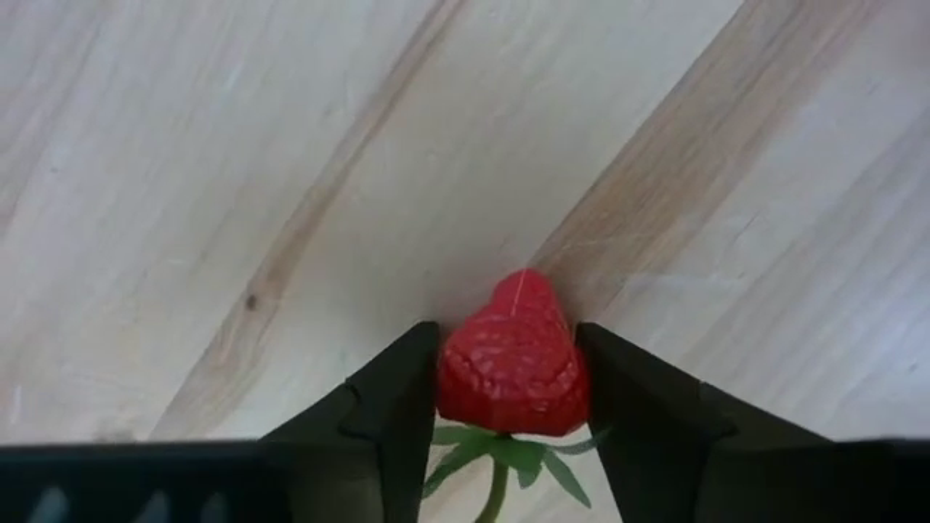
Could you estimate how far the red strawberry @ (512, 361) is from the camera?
~87 millimeters

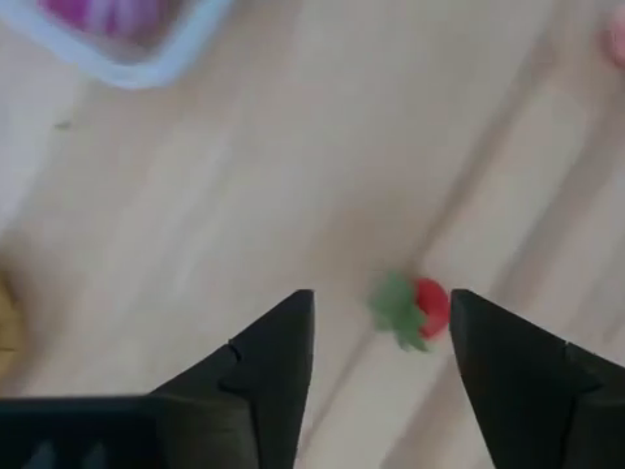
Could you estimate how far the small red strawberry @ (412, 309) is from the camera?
~220 millimeters

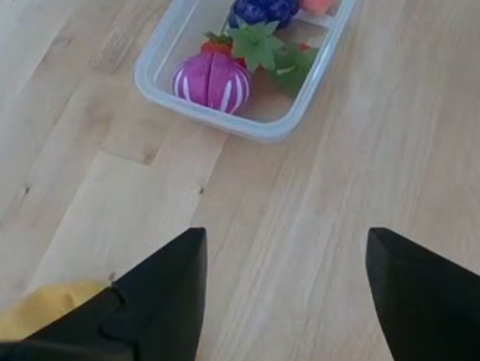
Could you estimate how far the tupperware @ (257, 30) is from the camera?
~319 millimeters

